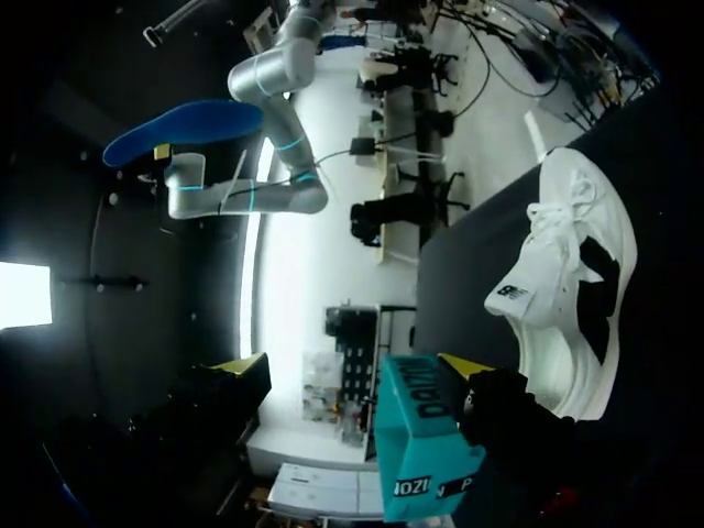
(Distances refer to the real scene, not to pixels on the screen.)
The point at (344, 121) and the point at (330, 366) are 3.807 metres apart.
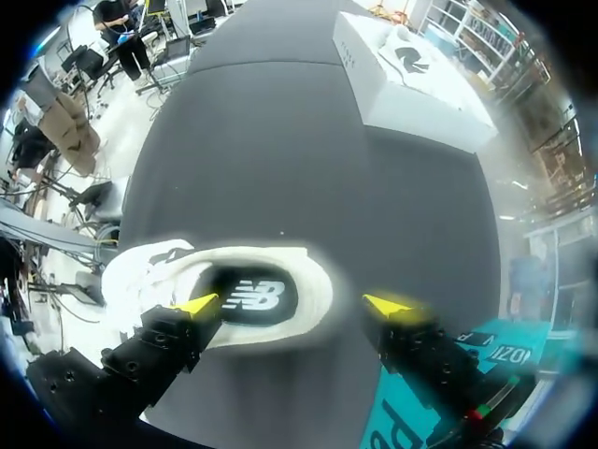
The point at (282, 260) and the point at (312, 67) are 0.394 metres apart.
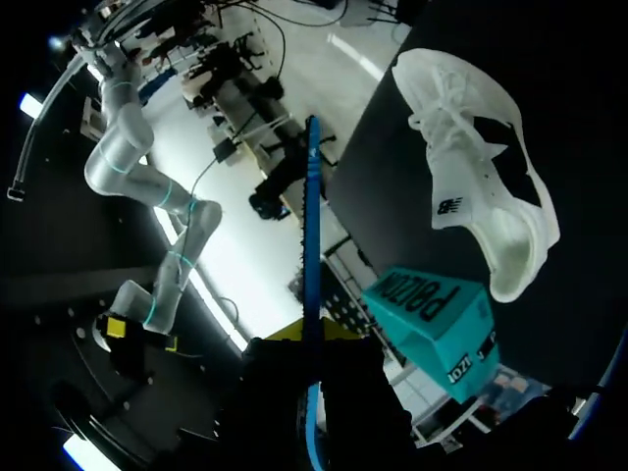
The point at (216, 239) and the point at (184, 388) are 2.335 metres apart.
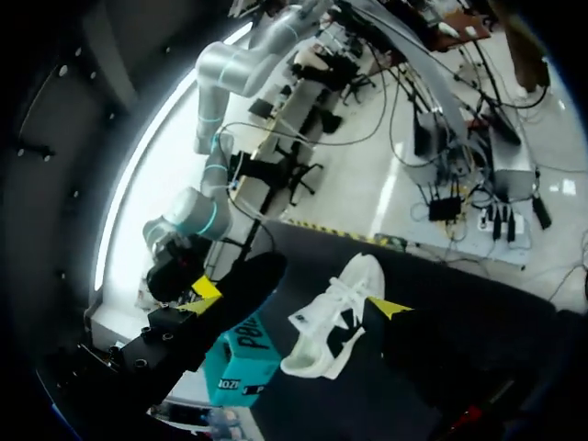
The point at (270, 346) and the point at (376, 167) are 1.630 metres apart.
